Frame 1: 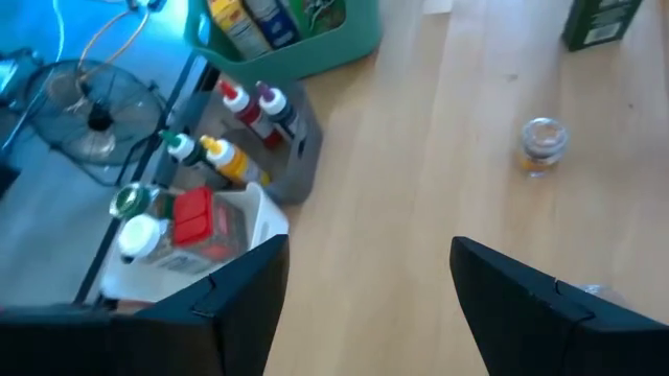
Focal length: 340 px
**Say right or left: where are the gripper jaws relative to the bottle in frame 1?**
right

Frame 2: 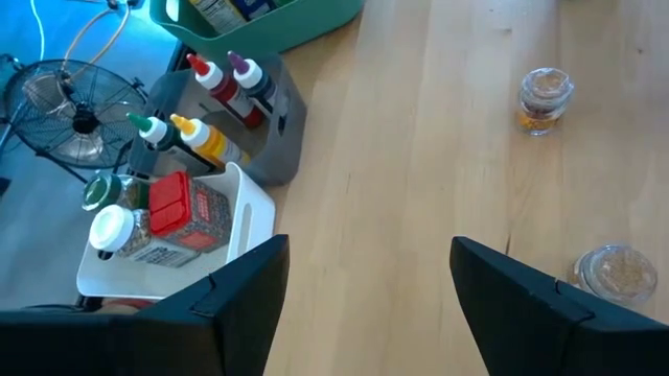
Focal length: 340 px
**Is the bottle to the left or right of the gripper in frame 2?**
left

